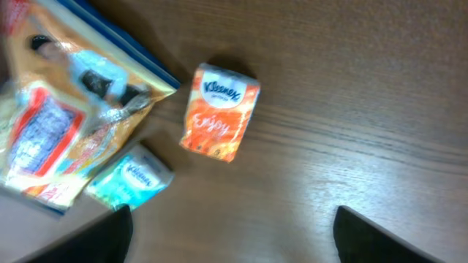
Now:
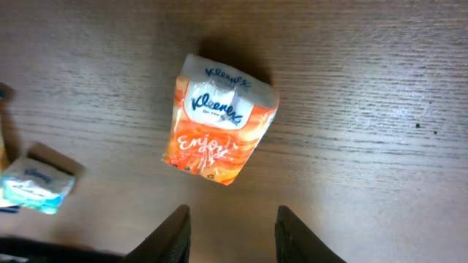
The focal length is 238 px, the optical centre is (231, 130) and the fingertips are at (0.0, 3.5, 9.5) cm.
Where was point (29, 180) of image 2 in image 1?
[146, 164]
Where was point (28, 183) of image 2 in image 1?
[145, 166]
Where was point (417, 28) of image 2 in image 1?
out of view
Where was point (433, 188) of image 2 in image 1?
out of view
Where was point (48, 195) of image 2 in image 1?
[155, 184]
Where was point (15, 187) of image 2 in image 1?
[130, 170]
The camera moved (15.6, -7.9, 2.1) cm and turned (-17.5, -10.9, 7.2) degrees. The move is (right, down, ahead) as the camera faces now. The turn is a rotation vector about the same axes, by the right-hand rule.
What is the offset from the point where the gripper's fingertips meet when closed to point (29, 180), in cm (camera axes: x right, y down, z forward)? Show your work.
Same point in image 1: (146, 164)
Lens distortion: small
Corrected for the turn = (146, 164) rotated by (17.5, 10.9, -7.2) degrees = (195, 98)
Parallax in x = 195 - 29 = 166 px
Pixels from centre = 195 - 231 = -36 px
Depth = (focal length * move right - pixels from centre * move ahead) / parallax = (238 * 15.6 - (-36) * 2.1) / 166 = (3712.8 - (-75.6)) / 166 = 3788.4 / 166 = 22.8 cm
Right of the camera ≈ -19.6 cm
Down from the camera ≈ 4.9 cm
Offset = (right, down, depth) - fingertips = (-19.6, 4.9, 22.8) - (0.0, 3.5, 9.5) = (-19.6, 1.4, 13.3) cm
Between the fingers? no
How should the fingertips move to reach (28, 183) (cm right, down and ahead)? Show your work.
Same point in image 1: (145, 166)
Lens distortion: small
Corrected for the turn = (145, 166) rotated by (17.5, 10.9, -7.2) degrees = (194, 100)
Parallax in x = 194 - 28 = 166 px
Pixels from centre = 194 - 231 = -37 px
Depth = (focal length * move right - pixels from centre * move ahead) / parallax = (238 * 15.6 - (-37) * 2.1) / 166 = (3712.8 - (-77.7)) / 166 = 3790.5 / 166 = 22.8 cm
Right of the camera ≈ -19.8 cm
Down from the camera ≈ 5.1 cm
Offset = (right, down, depth) - fingertips = (-19.8, 5.1, 22.8) - (0.0, 3.5, 9.5) = (-19.8, 1.6, 13.3) cm
Between the fingers? no
